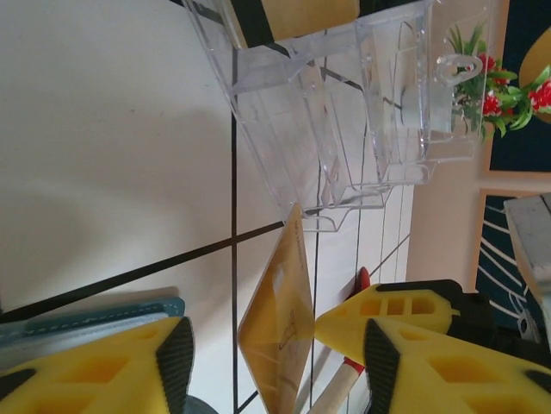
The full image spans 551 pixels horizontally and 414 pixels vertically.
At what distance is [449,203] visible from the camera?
1.968 feet

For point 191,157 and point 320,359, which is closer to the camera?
point 191,157

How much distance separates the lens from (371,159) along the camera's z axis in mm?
353

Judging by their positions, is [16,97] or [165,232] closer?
[16,97]

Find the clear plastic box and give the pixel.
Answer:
[344, 103]

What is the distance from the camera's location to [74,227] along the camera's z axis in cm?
10.3

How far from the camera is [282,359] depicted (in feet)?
0.380

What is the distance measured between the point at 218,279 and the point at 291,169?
8.3cm

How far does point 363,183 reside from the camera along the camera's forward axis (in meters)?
0.335

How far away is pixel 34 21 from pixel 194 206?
3.13 inches

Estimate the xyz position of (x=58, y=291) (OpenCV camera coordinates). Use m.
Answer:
(-0.064, 0.025, 0.101)

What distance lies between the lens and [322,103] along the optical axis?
23.7cm

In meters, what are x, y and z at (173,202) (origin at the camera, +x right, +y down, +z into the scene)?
(-0.040, -0.003, 0.135)

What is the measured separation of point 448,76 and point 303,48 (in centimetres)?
32.6

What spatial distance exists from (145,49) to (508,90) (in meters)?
0.389

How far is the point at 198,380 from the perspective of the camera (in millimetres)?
159

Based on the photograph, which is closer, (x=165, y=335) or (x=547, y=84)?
(x=165, y=335)

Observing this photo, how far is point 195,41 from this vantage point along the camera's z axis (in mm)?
135
